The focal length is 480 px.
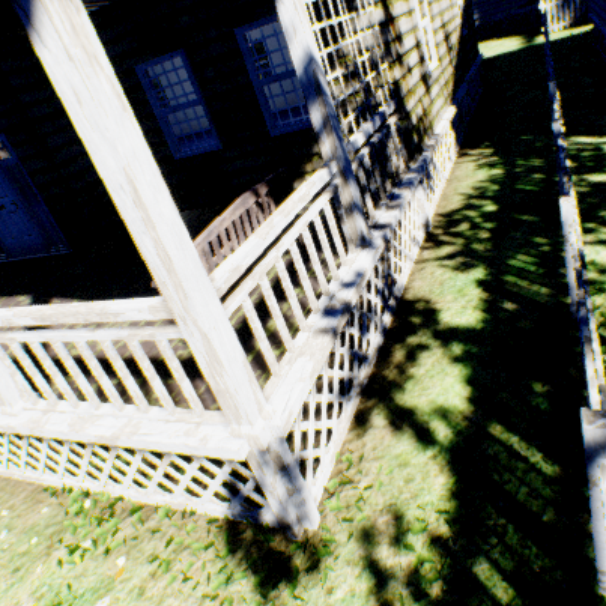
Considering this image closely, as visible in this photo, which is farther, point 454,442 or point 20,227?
point 20,227

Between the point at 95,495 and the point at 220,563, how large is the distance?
5.69 ft

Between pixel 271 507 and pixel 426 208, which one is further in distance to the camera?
pixel 426 208

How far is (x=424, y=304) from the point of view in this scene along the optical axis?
5.73 meters

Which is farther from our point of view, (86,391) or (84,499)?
(84,499)

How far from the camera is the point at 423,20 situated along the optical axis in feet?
25.6

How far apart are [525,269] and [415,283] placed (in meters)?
1.33

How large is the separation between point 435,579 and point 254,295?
2964 millimetres

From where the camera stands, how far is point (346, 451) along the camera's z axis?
4280 mm

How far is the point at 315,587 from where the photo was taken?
3419 mm

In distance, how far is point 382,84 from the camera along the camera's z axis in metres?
6.31

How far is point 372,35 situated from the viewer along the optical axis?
18.7 feet

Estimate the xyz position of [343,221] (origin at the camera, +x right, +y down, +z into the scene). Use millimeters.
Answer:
(412, -821, 4698)

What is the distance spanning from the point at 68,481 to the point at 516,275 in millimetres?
5289

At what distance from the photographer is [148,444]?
3.56m

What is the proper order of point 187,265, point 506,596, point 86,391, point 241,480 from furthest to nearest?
1. point 241,480
2. point 86,391
3. point 506,596
4. point 187,265

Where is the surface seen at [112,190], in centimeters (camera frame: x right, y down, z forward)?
(-96, -58, 243)

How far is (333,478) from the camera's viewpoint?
4008 millimetres

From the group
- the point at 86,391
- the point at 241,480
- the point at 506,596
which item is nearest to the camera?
the point at 506,596

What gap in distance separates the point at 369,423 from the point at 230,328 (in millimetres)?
2050

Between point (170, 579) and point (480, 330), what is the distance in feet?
11.6

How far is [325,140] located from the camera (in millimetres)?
4474

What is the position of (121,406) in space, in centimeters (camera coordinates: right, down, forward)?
(-137, 77, 382)
